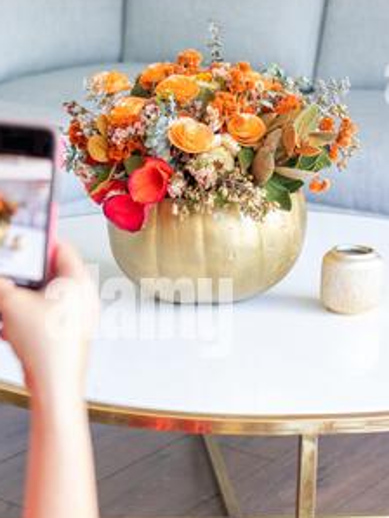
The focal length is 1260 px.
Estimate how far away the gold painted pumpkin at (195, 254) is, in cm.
178.8
